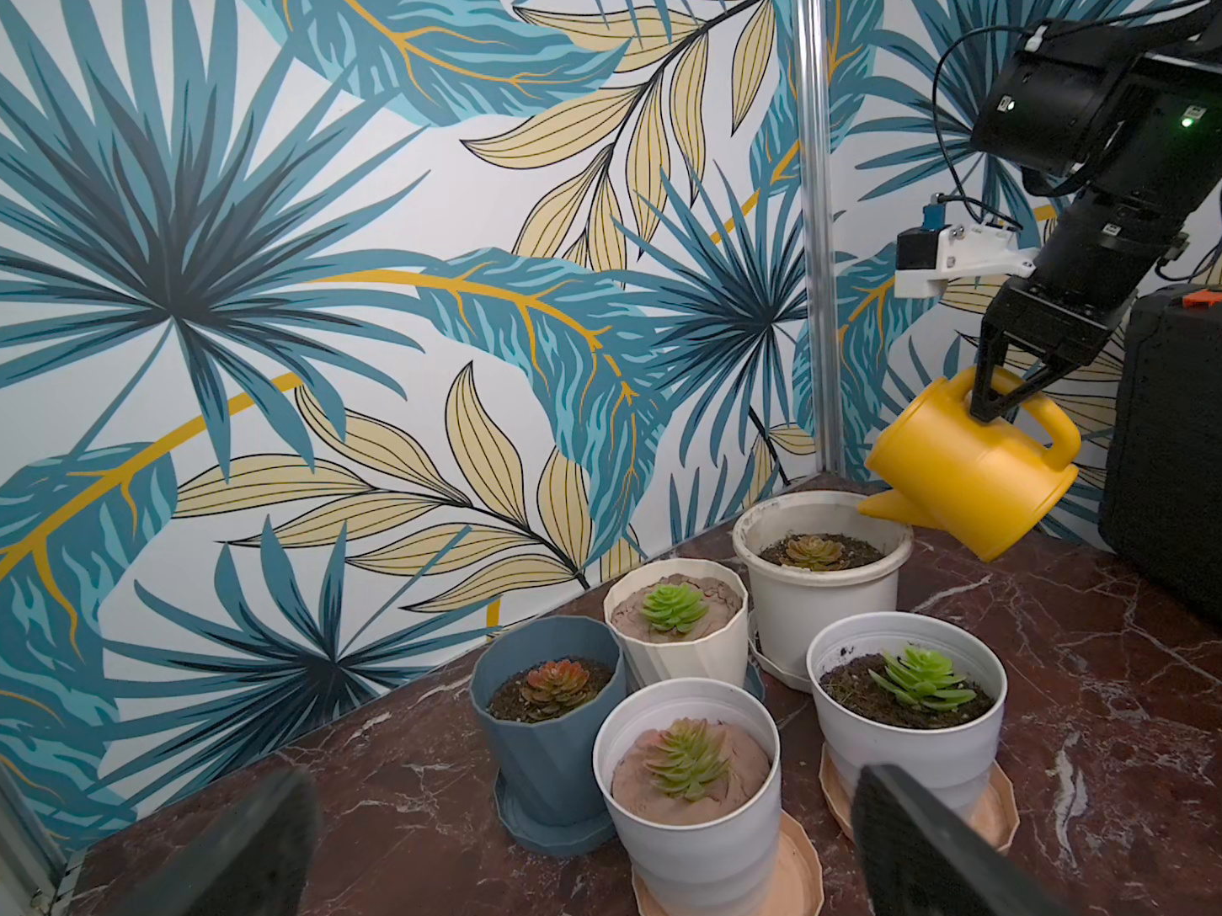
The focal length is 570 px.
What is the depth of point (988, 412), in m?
0.435
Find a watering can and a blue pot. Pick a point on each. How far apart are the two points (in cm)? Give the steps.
Watering can: pixel (973, 479), depth ≈ 44.2 cm
Blue pot: pixel (546, 753), depth ≈ 44.0 cm
Difference in the image plane ≈ 38.8 cm
Depth difference = 44.2 - 44.0 = 0.2 cm
Straight-line distance = √(difference in the image plane² + depth difference²) = √(38.8² + 0.2²) = 38.8 cm
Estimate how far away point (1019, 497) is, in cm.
42.8
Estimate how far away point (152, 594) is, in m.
0.595
